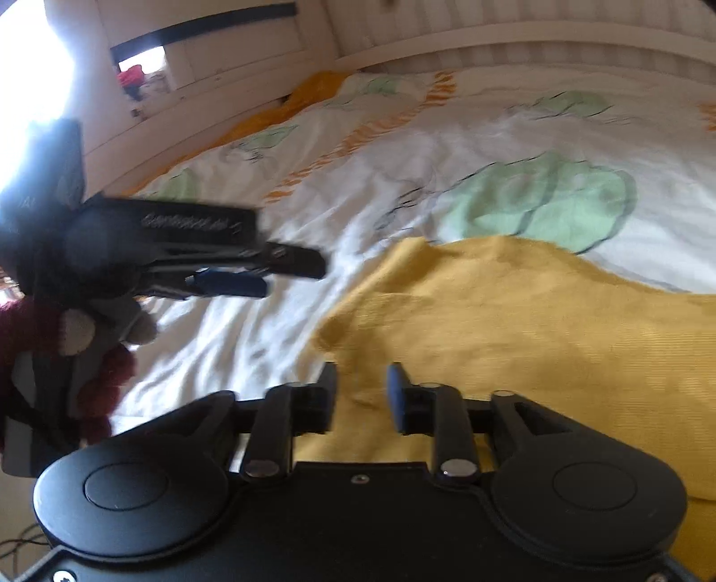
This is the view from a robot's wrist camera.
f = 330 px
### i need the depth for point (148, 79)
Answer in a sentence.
From the lens, point (148, 79) is about 26.5 inches away.

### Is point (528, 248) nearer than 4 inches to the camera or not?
no

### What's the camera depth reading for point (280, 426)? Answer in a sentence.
Measured from the camera, point (280, 426) is 2.9 inches away.

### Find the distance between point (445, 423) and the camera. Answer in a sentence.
Point (445, 423) lies at roughly 2.9 inches from the camera.

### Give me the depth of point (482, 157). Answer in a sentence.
Point (482, 157) has a depth from the camera of 17.0 inches.

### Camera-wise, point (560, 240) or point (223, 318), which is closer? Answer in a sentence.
Of point (223, 318) and point (560, 240), the one nearer the lens is point (560, 240).

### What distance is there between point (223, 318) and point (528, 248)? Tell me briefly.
Straight-line distance, point (223, 318) to point (528, 248): 10.5 inches.

